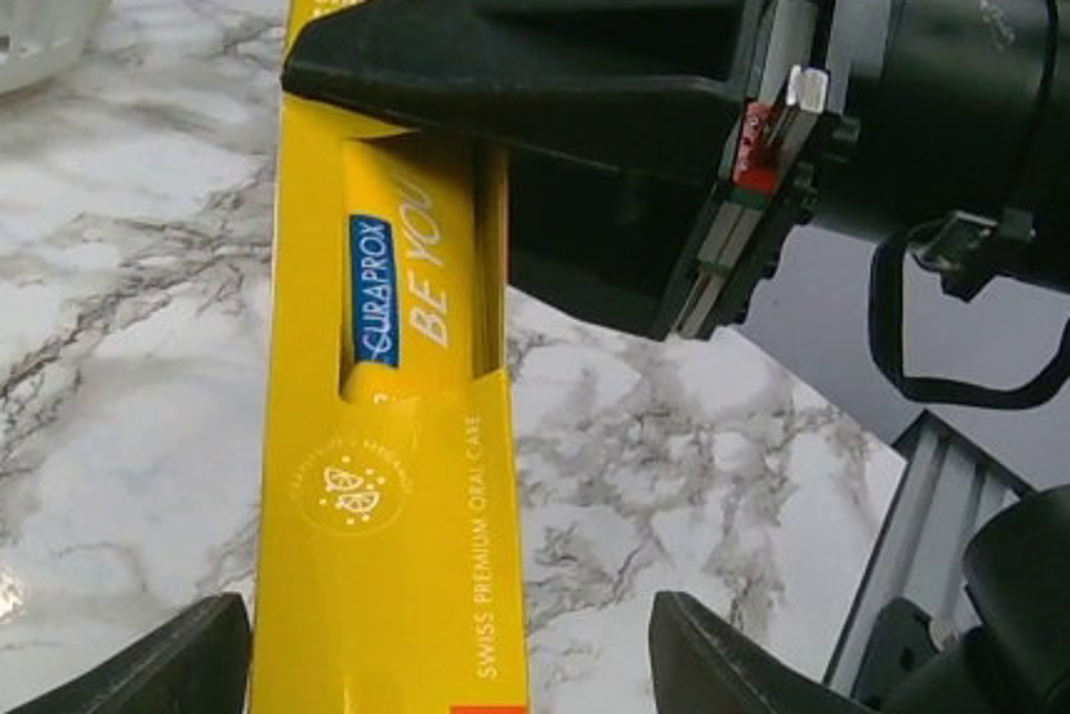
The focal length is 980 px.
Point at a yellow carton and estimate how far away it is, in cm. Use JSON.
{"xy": [390, 690], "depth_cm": 12.1}
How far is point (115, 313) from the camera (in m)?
0.387
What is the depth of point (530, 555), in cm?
39.7
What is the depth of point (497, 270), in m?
0.173
